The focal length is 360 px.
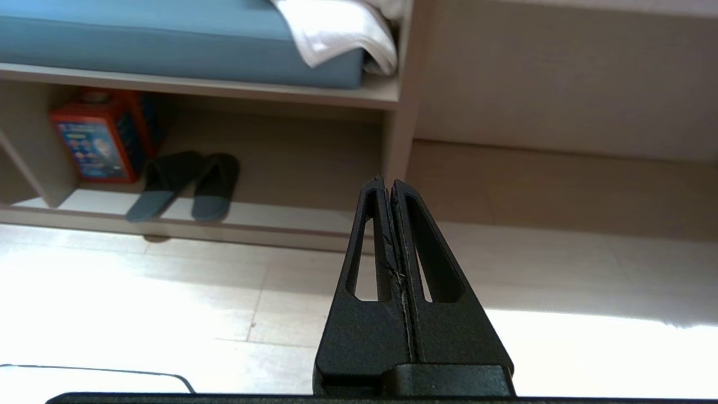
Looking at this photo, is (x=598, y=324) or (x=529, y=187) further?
(x=529, y=187)

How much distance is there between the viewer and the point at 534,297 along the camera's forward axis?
85.7cm

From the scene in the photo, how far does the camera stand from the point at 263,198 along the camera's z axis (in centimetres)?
92.7

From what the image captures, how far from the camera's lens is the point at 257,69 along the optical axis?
0.631 metres

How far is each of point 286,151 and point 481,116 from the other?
0.641 meters

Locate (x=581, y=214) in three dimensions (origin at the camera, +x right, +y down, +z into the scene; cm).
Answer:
(64.9, 4.6, 105.4)

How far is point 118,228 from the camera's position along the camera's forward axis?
2.959 feet

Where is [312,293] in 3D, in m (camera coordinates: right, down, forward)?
(-0.110, 0.214, 0.824)

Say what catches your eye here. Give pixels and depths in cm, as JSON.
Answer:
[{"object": "slippers", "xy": [212, 192], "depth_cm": 90.9}]

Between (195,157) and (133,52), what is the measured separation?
415 mm

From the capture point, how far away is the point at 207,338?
2.418 ft

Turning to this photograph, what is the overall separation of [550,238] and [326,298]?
634 mm

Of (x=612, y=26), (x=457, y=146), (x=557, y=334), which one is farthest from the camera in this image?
(x=457, y=146)

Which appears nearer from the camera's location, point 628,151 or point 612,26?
point 612,26

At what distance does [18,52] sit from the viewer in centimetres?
62.7

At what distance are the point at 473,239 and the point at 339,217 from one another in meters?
0.366

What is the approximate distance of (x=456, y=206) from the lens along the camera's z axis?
1.052 m

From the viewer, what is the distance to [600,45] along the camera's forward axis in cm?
101.6
